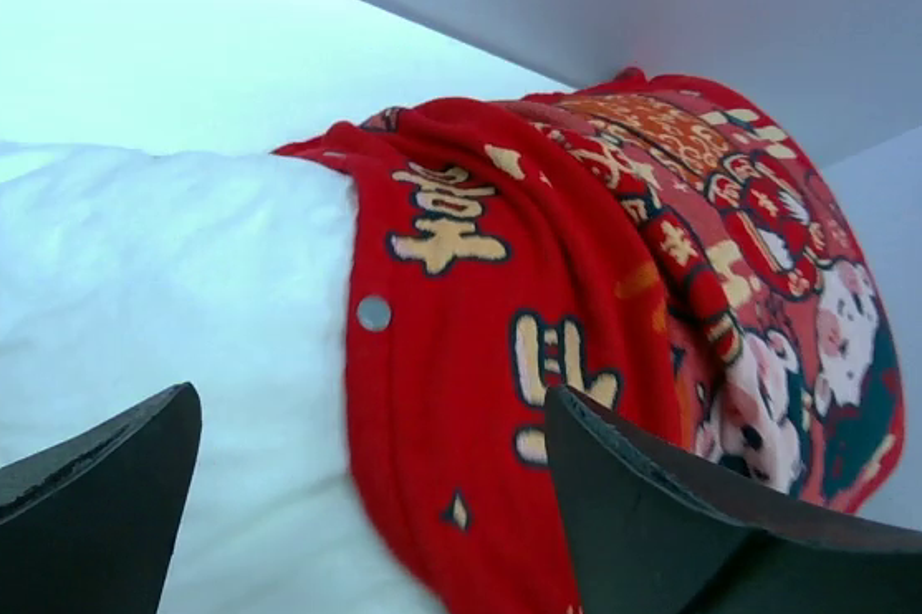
metal snap stud (x, y): (374, 313)
